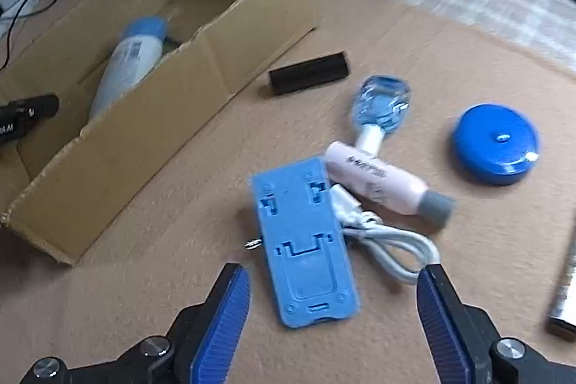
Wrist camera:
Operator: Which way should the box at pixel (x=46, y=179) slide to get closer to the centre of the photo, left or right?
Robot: right
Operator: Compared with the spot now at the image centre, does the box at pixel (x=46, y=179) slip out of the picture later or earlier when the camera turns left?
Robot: later
